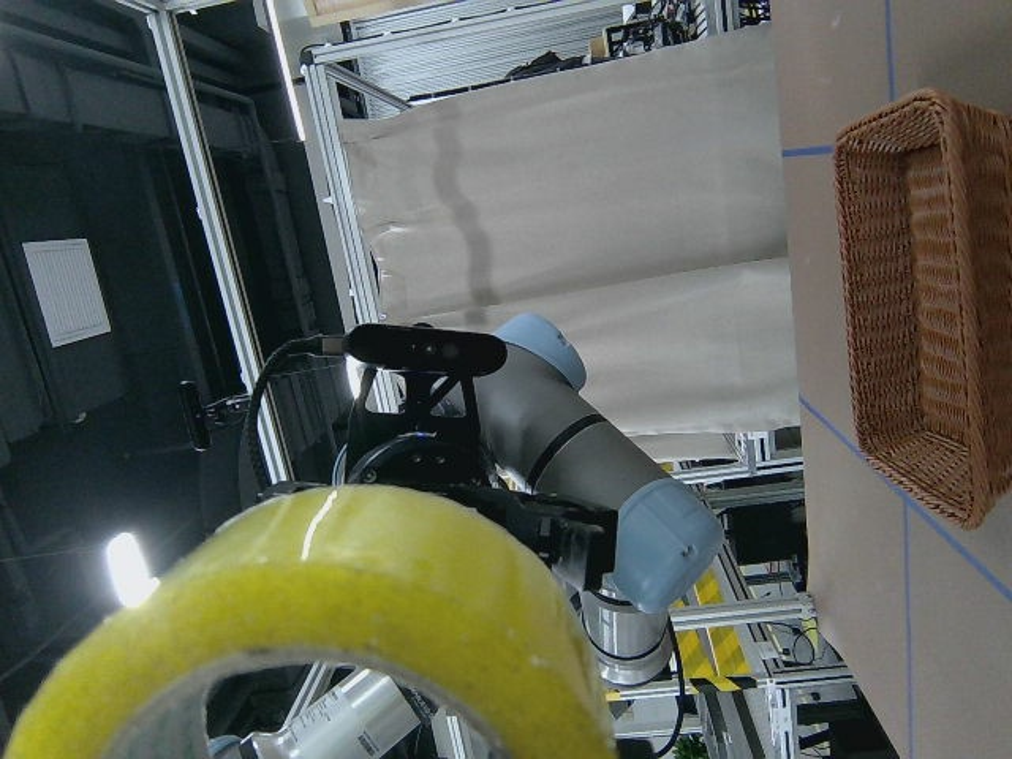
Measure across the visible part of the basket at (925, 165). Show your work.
True span ≈ 34.6 cm
Edge pixels: (923, 90), (923, 503)
Apparent span = 503 - 90 = 413 px
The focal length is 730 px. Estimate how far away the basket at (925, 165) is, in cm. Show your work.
Depth = focal length * true span / apparent span = 730 * 34.6 / 413 = 61.2 cm
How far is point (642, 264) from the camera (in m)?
1.739
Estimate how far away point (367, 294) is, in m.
1.821
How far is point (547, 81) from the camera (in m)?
1.670
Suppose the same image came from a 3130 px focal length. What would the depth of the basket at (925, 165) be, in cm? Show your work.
Depth = focal length * true span / apparent span = 3130 * 34.6 / 413 = 262.2 cm
